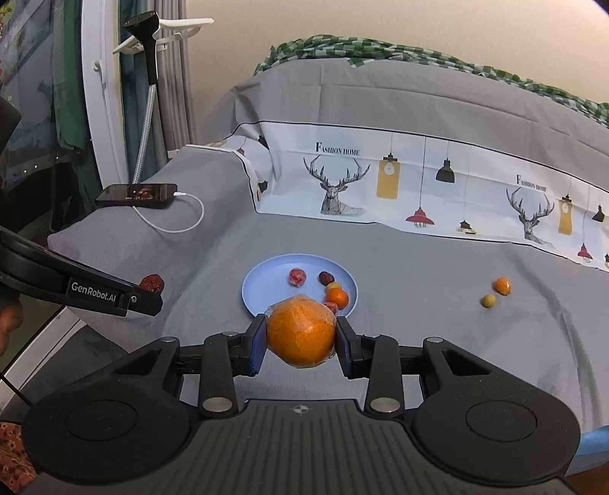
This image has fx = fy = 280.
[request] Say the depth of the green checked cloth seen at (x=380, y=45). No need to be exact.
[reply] 0.70 meters
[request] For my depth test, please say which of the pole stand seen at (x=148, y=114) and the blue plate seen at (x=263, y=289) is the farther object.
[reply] the pole stand
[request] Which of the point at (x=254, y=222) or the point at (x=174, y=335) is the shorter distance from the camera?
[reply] the point at (x=174, y=335)
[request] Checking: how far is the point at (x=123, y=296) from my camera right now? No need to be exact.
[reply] 0.13 meters
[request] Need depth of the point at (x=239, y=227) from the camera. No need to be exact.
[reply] 0.68 meters
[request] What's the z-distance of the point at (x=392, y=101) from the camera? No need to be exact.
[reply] 0.69 meters
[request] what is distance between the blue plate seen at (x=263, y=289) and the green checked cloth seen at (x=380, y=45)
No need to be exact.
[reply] 0.81 meters
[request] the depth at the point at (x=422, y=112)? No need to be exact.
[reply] 0.68 meters
